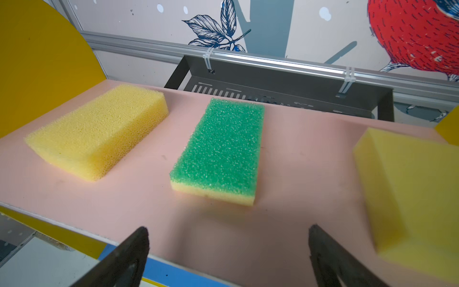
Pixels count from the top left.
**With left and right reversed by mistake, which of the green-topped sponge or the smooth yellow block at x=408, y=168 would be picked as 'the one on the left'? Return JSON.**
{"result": "the smooth yellow block"}

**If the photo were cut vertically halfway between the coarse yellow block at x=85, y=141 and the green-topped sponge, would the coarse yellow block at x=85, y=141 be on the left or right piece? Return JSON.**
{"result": "left"}

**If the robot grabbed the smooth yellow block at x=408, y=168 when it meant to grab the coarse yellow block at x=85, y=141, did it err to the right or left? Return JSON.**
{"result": "right"}

